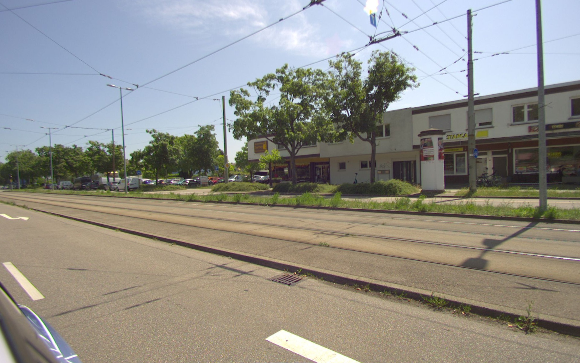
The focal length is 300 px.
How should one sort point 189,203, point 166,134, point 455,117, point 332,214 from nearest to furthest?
point 332,214
point 189,203
point 455,117
point 166,134

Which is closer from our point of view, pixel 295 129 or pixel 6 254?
pixel 6 254

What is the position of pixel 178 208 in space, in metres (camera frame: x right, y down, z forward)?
(-5.85, 1.47, 16.40)

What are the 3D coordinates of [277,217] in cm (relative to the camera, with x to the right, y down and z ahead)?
(-31, 133, 1115)

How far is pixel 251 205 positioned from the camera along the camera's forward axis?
51.2ft

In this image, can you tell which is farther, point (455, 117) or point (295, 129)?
point (295, 129)

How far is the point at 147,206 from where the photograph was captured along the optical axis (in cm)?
1857

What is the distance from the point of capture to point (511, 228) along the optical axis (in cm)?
760

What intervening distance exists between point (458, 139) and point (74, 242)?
26.3 m

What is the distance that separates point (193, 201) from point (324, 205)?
9733 mm

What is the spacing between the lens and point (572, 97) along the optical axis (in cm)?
2025

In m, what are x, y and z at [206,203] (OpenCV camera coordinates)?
(-4.72, 1.32, 18.04)

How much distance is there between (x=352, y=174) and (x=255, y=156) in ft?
45.6

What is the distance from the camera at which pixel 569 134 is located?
796 inches

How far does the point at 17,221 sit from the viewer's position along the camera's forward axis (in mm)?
13140

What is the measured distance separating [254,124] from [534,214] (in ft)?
73.7

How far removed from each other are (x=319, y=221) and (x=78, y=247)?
6618 mm

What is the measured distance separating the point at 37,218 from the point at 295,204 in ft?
39.2

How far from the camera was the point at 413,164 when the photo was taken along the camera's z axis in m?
29.4

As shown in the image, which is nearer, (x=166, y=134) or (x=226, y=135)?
(x=226, y=135)

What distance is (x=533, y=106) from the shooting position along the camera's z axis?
22948mm

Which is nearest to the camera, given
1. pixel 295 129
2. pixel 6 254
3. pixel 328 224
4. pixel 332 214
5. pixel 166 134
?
pixel 6 254

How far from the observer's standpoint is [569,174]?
20.8m
